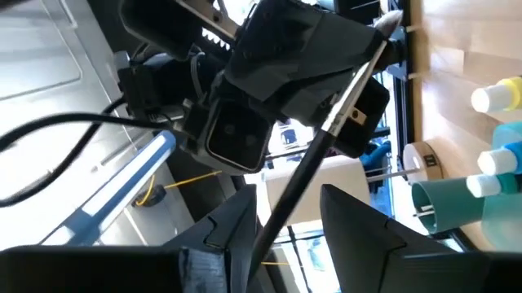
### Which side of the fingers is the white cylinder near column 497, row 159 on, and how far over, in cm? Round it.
Right by 24 centimetres.

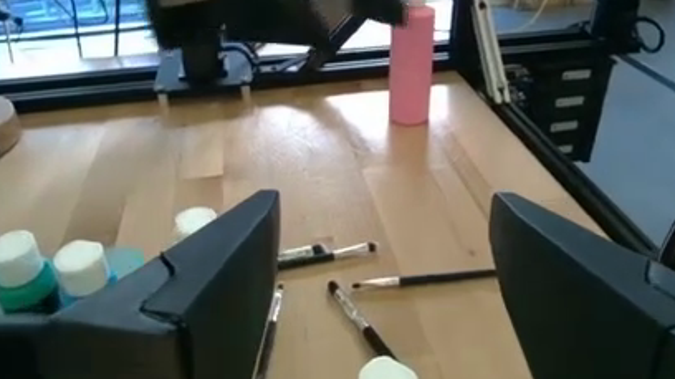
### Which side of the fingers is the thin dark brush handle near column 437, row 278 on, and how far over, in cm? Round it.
Right by 7 centimetres.

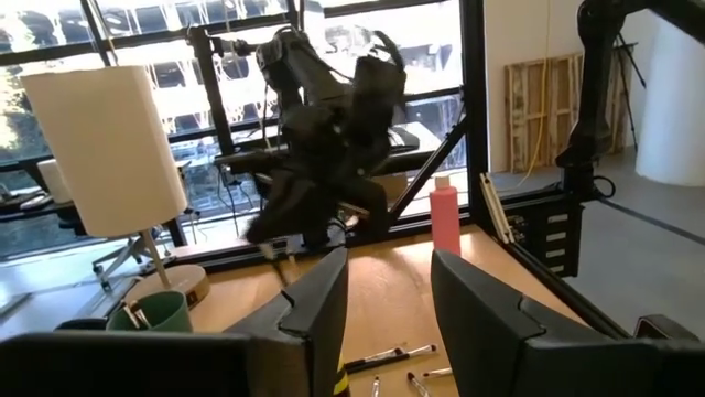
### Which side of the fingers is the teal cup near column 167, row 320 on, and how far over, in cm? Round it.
Left by 22 centimetres.

